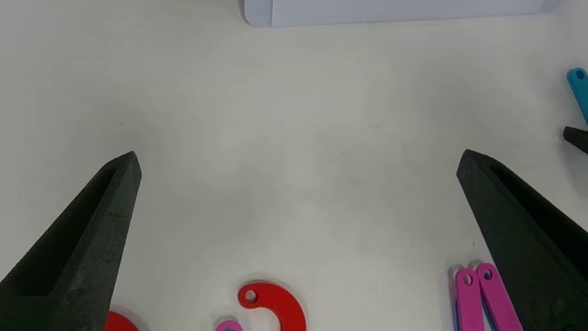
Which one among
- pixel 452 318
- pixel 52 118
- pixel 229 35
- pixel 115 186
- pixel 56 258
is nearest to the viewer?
pixel 56 258

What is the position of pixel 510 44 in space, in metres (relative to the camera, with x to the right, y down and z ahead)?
(0.226, -0.126, 0.444)

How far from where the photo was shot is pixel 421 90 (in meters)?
0.401

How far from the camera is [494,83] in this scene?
42.3 cm

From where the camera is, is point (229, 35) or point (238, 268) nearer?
point (238, 268)

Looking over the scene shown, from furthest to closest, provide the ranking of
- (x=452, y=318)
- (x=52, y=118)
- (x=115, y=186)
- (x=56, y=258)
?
(x=452, y=318), (x=52, y=118), (x=115, y=186), (x=56, y=258)

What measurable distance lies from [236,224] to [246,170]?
0.046 m

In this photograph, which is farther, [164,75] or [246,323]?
[164,75]

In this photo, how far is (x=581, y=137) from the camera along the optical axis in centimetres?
39.6

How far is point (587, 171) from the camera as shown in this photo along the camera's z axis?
416mm

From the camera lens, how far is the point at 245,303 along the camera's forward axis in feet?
0.990

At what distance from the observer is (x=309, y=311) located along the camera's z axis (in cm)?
31.5

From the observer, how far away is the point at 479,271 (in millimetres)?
346

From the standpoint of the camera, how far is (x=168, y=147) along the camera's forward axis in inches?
12.92

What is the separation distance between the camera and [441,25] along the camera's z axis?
0.431 m

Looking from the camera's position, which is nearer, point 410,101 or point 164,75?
point 164,75

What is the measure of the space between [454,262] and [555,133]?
17.9 cm

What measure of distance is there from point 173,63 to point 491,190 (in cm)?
30.4

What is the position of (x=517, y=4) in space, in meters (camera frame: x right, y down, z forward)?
(0.234, -0.169, 0.449)

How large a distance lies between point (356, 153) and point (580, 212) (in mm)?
226

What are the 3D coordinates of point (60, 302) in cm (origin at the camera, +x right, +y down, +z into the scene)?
(-4.2, 2.5, 7.0)

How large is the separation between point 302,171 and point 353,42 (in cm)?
14.2

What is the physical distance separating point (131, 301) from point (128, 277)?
18 mm
